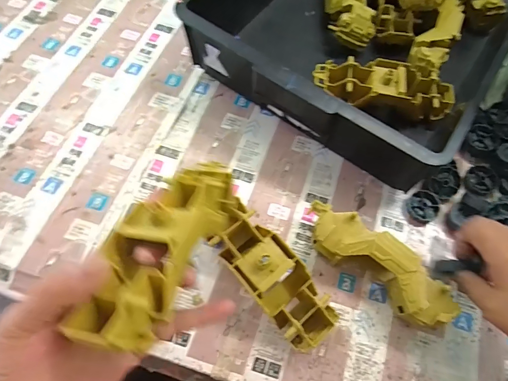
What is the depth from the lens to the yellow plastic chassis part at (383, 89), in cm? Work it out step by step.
Edge pixels: (314, 68), (454, 103)
Real size across the view ≈ 18.7 cm
Size in the image = √((454 − 314)² + (103 − 68)²) = 144 px
Focal length ≈ 350 px
Distance from the camera = focal length × real size / size in the image = 350 × 18.7 / 144 = 45.5 cm
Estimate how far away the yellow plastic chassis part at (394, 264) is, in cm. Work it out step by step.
Edge pixels: (310, 208), (453, 319)
Real size across the view ≈ 18.9 cm
Size in the image = √((453 − 310)² + (319 − 208)²) = 181 px
Distance from the camera = focal length × real size / size in the image = 350 × 18.9 / 181 = 36.5 cm
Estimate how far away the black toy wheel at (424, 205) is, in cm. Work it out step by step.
Edge pixels: (404, 208), (440, 208)
Real size across the view ≈ 4.3 cm
Size in the image = 440 − 404 = 36 px
Distance from the camera = focal length × real size / size in the image = 350 × 4.3 / 36 = 41.8 cm
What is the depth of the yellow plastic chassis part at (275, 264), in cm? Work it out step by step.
Edge pixels: (226, 205), (328, 333)
Real size across the view ≈ 16.6 cm
Size in the image = √((328 − 226)² + (333 − 205)²) = 164 px
Distance from the camera = focal length × real size / size in the image = 350 × 16.6 / 164 = 35.4 cm
